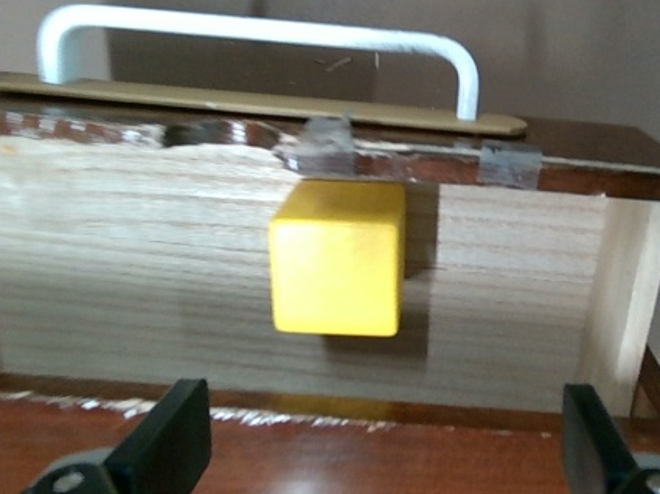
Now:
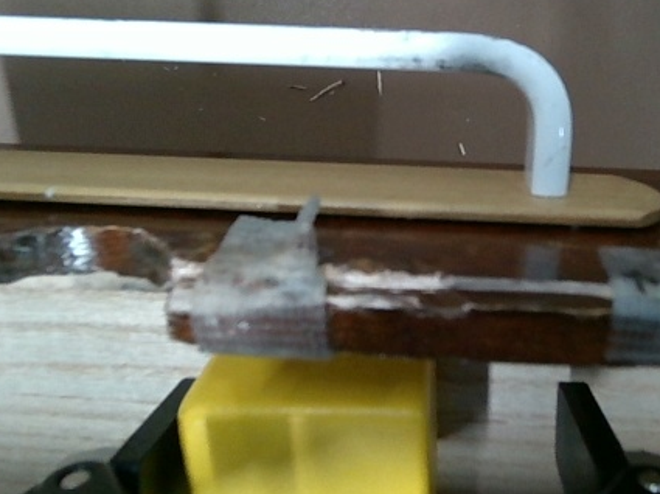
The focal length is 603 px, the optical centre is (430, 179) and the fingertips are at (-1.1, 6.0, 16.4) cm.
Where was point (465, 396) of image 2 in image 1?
[422, 251]
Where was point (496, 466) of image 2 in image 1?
[440, 298]
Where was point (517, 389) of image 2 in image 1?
[454, 248]
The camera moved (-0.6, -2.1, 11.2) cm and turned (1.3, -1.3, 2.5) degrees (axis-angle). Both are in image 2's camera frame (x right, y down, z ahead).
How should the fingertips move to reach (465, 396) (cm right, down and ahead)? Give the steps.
Same point in image 1: (422, 251)
Lens distortion: small
With the camera's turn undone = (422, 251) rotated by (-1.3, 1.3, -2.5) degrees = (439, 265)
Parallax in y = 265 - 396 = -131 px
Pixels from centre = 265 - 179 = 86 px
Depth = (focal length · move down - pixels from centre · move ahead) / parallax = (603 · (-2.1) - 86 · 11.2) / (-131) = (-1266.3 - 963.2) / (-131) = -2229.5 / (-131) = 17.0 cm
Right of the camera = (x - centre x) · depth / focal length = (465 - 430) · 17.0 / 603 = 1.0 cm
Down from the camera = (y - centre y) · depth / focal length = (396 - 179) · 17.0 / 603 = 6.1 cm
Offset = (right, down, depth) - fingertips = (1.0, 6.1, 17.0) - (-1.1, 6.0, 16.4) = (2.1, 0.1, 0.6) cm
Between the fingers? maybe
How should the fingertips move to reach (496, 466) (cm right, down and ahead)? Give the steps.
Same point in image 1: (440, 298)
Lens distortion: small
With the camera's turn undone = (440, 298) rotated by (-1.3, 1.3, -2.5) degrees = (459, 312)
Parallax in y = 312 - 466 = -154 px
Pixels from centre = 312 - 179 = 133 px
Depth = (focal length · move down - pixels from centre · move ahead) / parallax = (603 · (-2.1) - 133 · 11.2) / (-154) = (-1266.3 - 1489.6) / (-154) = -2755.9 / (-154) = 17.9 cm
Right of the camera = (x - centre x) · depth / focal length = (496 - 430) · 17.9 / 603 = 2.0 cm
Down from the camera = (y - centre y) · depth / focal length = (466 - 179) · 17.9 / 603 = 8.5 cm
Offset = (right, down, depth) - fingertips = (2.0, 8.5, 17.9) - (-1.1, 6.0, 16.4) = (3.1, 2.5, 1.5) cm
Between the fingers? no
